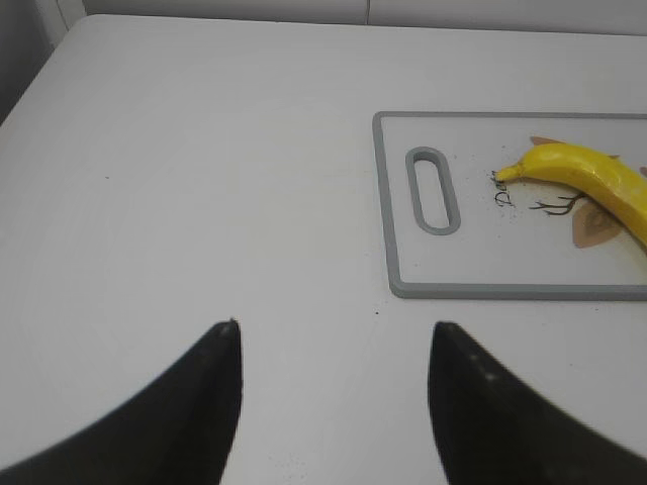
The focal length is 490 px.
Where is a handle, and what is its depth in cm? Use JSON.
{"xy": [426, 154], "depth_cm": 49.0}
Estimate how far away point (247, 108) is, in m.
0.54
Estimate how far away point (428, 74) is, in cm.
58.7
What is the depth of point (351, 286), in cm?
39.8
